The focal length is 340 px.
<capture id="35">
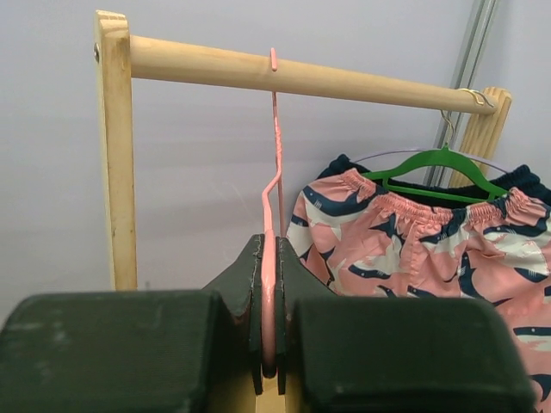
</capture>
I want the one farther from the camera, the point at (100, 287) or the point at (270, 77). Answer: the point at (100, 287)
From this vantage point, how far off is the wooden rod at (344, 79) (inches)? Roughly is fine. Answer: roughly 13 inches
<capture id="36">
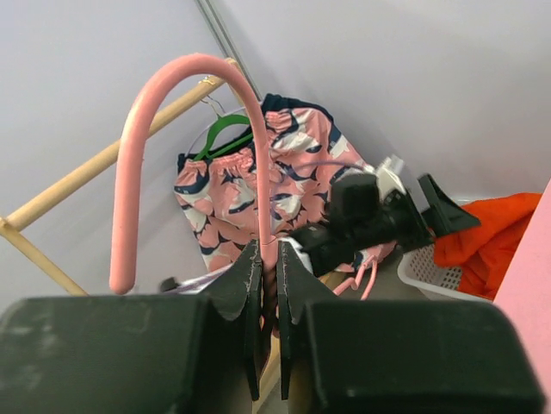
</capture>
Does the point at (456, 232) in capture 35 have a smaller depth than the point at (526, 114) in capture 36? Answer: yes
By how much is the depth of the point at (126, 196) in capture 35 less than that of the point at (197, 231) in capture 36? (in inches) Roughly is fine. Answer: 25 inches
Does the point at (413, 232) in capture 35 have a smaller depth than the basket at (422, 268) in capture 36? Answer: yes
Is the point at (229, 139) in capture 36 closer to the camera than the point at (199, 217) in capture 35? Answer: no
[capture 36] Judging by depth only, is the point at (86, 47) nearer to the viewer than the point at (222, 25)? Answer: yes
